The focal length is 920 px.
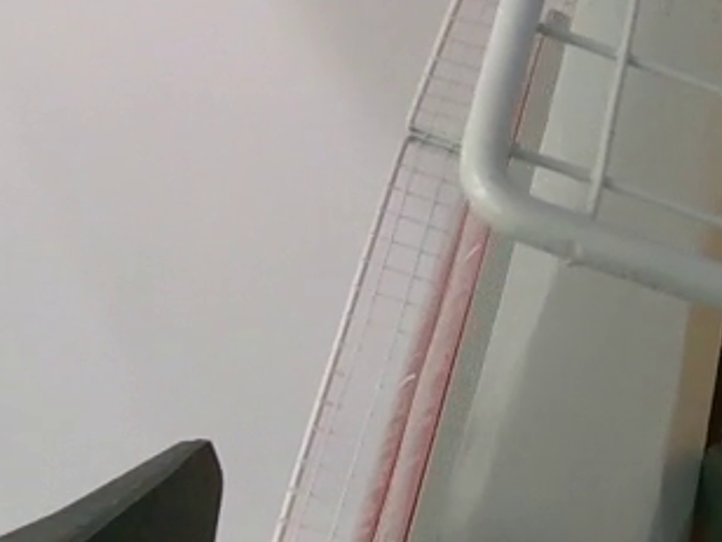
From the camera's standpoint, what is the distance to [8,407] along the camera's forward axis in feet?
1.951

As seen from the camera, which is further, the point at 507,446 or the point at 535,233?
the point at 507,446

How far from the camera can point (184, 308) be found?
1.809ft

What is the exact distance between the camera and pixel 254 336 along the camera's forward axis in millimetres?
552

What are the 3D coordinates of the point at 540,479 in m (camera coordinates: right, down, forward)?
(0.026, 0.031, 0.130)

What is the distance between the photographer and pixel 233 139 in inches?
19.97

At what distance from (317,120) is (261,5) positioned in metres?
0.062

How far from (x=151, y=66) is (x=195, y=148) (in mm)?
46

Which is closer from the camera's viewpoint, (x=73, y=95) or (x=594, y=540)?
(x=594, y=540)

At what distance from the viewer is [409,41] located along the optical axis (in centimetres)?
47.6

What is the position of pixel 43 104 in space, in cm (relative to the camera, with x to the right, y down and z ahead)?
(-16.6, -8.6, 51.5)

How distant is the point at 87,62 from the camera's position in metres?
0.503

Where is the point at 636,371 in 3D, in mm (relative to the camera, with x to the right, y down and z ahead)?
(42, 15, 136)

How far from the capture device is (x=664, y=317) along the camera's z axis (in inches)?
5.48

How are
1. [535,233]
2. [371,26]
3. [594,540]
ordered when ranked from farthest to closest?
1. [371,26]
2. [594,540]
3. [535,233]

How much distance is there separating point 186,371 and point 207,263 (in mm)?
74

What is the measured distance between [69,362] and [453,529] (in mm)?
486

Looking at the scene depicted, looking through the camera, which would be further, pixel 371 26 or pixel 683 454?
pixel 371 26

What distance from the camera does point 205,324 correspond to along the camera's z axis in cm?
55.4

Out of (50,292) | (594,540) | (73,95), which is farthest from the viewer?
(50,292)

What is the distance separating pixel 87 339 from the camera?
568 mm

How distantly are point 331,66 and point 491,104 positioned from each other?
421 mm

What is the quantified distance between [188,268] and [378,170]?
126 millimetres
